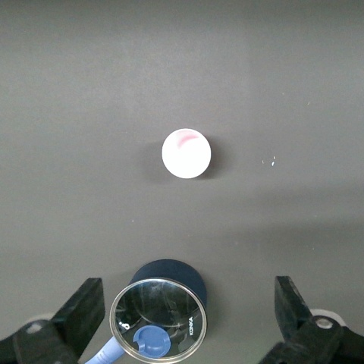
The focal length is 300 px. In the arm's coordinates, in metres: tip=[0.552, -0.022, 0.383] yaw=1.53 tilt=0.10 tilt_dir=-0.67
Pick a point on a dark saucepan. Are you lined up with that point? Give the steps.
Dark saucepan: at (161, 318)
Spot straight below the gripper: (215, 183)
Offset right in the image ≈ -0.099 m
Offset up in the image ≈ -0.238 m
Image right, in the arm's axes = (cos(yaw), sin(yaw)) = (cos(1.53), sin(1.53)) = (0.041, 0.999)
Image up, in the arm's axes = (-sin(yaw), cos(yaw)) = (-0.999, 0.041)
Move = offset right × image right + offset up × image up = -0.099 × (0.041, 0.999) + (-0.238) × (-0.999, 0.041) = (0.234, -0.109) m
New position = tip + move = (0.552, -0.022) + (0.234, -0.109) = (0.786, -0.131) m
Distance to move = √(0.234² + (-0.109)²) = 0.258 m
Lined up (within 0.02 m)? 0.258 ≥ 0.02, so no
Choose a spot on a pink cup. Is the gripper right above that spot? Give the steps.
Pink cup: at (185, 154)
Spot straight below the gripper: (215, 183)
Offset right in the image ≈ -0.051 m
Offset up in the image ≈ 0.057 m
Image right, in the arm's axes = (cos(yaw), sin(yaw)) = (cos(1.53), sin(1.53)) = (0.041, 0.999)
Image up, in the arm's axes = (-sin(yaw), cos(yaw)) = (-0.999, 0.041)
Move = offset right × image right + offset up × image up = -0.051 × (0.041, 0.999) + 0.057 × (-0.999, 0.041) = (-0.059, -0.049) m
New position = tip + move = (0.552, -0.022) + (-0.059, -0.049) = (0.493, -0.071) m
Distance to move = √((-0.059)² + (-0.049)²) = 0.077 m
Lined up (within 0.02 m)? 0.077 ≥ 0.02, so no
